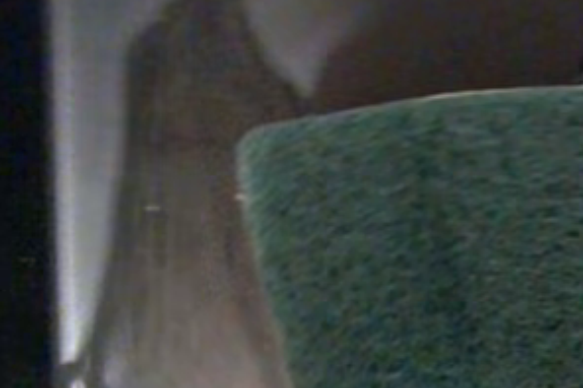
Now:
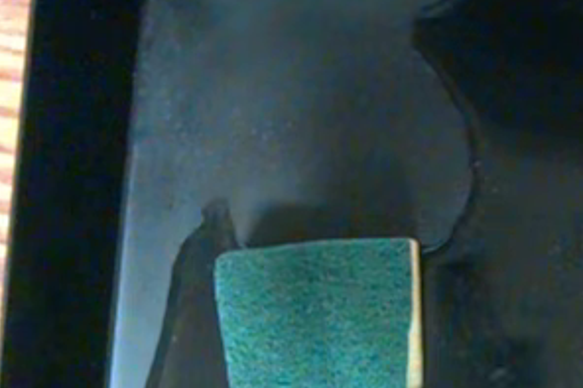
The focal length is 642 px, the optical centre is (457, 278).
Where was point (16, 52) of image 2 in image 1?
out of view
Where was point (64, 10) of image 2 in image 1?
out of view
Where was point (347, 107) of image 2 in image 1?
out of view
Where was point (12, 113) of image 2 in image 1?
out of view
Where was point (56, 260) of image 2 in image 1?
out of view
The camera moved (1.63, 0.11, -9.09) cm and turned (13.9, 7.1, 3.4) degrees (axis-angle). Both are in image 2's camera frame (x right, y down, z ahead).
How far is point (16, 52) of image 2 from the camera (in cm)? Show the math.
In image 1: out of view, so can't triangulate
Depth by eye ≈ 20.9 cm
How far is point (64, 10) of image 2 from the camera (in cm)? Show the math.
In image 1: out of view, so can't triangulate
Depth by eye ≈ 17.7 cm
